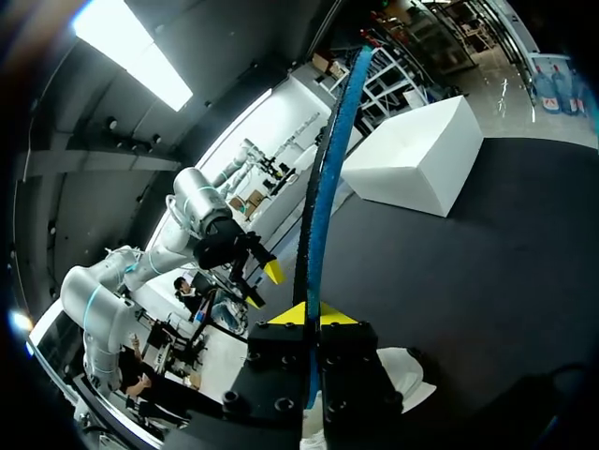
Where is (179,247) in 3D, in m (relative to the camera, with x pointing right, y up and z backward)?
(-0.339, -0.041, -0.412)

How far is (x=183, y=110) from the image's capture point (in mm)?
2784

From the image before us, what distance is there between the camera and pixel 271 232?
1414 millimetres

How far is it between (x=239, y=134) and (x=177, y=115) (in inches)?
62.80

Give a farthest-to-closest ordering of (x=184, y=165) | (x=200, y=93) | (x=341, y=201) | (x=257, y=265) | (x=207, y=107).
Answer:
(x=184, y=165)
(x=207, y=107)
(x=200, y=93)
(x=257, y=265)
(x=341, y=201)

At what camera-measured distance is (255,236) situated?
34.1 centimetres

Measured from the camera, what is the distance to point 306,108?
4.13 metres

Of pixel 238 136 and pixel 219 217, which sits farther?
pixel 238 136

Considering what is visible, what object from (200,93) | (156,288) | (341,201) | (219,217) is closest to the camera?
(219,217)

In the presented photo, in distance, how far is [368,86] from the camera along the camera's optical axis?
10.206 feet

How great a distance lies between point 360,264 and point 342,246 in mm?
131

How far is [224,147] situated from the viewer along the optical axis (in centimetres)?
398.2

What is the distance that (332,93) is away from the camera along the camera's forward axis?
3.96m

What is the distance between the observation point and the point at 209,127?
12.063 feet

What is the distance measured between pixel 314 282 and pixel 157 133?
14.225ft

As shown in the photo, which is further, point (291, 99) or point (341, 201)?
point (291, 99)

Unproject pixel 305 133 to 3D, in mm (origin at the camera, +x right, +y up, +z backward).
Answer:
(-185, 2238, -4148)

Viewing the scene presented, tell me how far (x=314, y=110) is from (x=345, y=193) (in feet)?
14.21

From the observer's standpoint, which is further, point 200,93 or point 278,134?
point 278,134

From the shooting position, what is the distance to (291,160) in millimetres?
4042

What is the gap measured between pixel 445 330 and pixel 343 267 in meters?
0.33

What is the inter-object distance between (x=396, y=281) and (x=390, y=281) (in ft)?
0.05

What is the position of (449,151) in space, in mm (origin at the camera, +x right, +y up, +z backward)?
(277, 162, -307)
